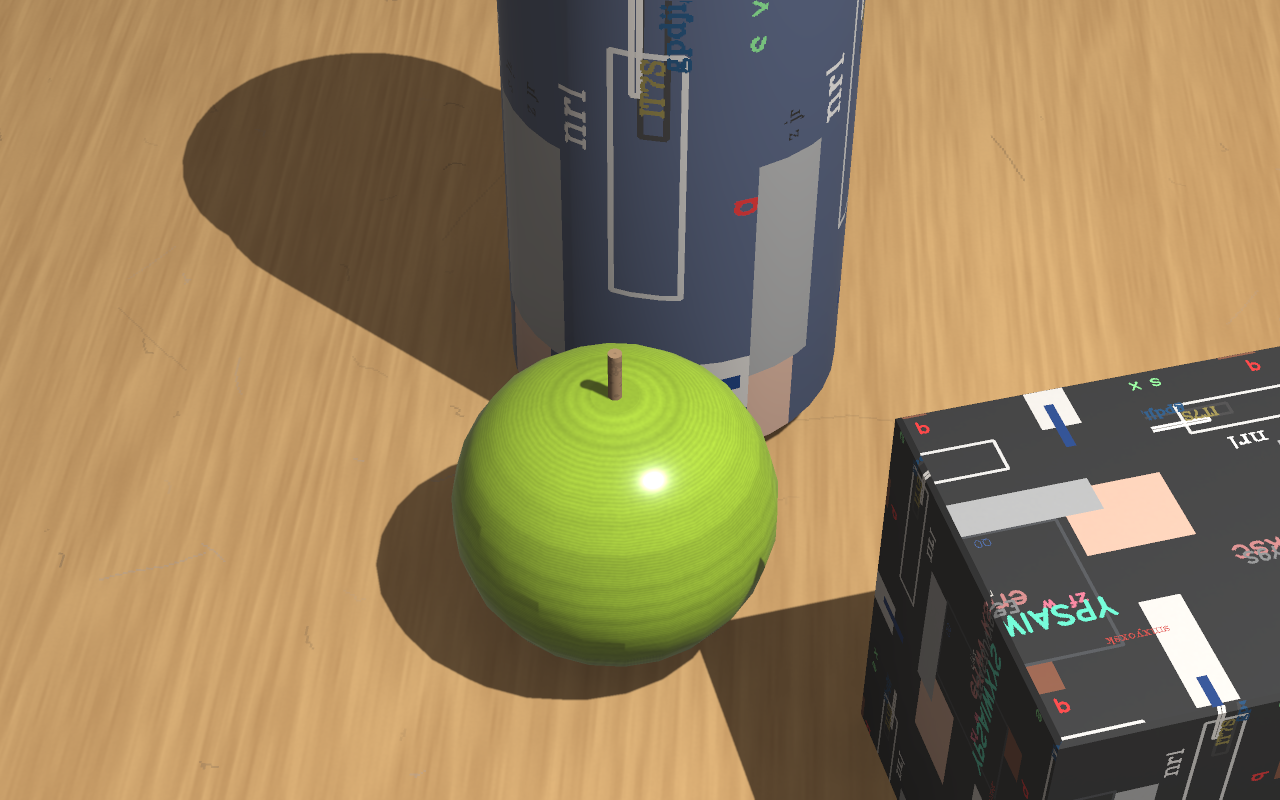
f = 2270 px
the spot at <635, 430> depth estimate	39.4 centimeters
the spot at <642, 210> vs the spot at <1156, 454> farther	the spot at <642, 210>
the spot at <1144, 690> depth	32.4 centimeters
